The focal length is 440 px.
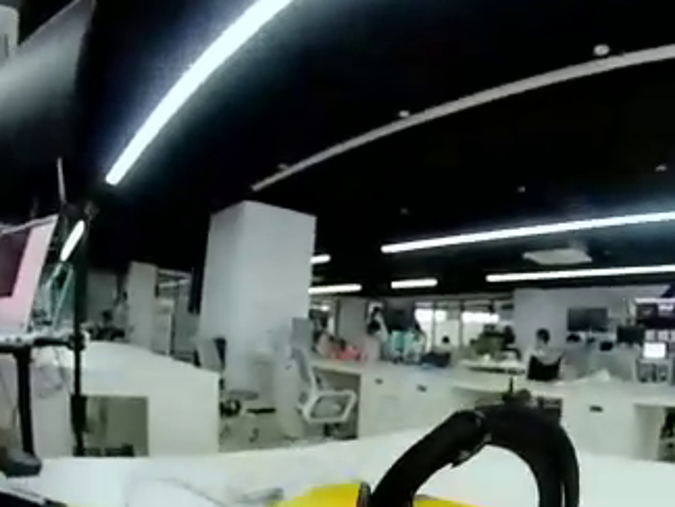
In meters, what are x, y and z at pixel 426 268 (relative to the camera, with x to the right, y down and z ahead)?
(1.130, 0.181, 5.565)

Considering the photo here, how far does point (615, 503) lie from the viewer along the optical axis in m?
0.479

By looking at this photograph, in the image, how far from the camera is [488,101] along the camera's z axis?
9.672 feet

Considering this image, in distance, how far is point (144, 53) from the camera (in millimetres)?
2719

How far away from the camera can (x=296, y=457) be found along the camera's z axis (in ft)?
2.520

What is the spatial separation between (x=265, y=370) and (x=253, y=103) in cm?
255.9

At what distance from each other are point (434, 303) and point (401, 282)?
508mm

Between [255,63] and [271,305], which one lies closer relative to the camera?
[255,63]

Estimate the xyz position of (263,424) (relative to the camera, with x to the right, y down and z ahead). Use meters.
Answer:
(-0.718, 1.567, 3.843)

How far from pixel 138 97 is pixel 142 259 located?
2723 mm

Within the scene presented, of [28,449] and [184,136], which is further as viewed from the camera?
[184,136]

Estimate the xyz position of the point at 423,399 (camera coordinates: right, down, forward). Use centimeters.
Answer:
(56.4, 96.4, 276.1)

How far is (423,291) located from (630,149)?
315.9 centimetres

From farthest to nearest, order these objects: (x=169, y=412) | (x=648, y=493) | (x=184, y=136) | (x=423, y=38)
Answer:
(x=184, y=136) > (x=423, y=38) > (x=169, y=412) > (x=648, y=493)

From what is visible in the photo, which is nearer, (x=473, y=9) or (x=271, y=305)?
(x=473, y=9)

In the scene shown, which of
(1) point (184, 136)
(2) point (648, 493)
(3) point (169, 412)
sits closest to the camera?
(2) point (648, 493)

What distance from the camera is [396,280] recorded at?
18.532 ft

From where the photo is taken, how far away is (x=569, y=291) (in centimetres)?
485.5

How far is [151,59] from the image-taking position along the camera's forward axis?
279.4cm

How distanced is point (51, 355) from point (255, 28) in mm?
1976

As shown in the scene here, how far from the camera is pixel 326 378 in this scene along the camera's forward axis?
141.45 inches

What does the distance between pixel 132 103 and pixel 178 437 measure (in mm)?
2743

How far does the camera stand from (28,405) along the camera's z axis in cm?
82.6
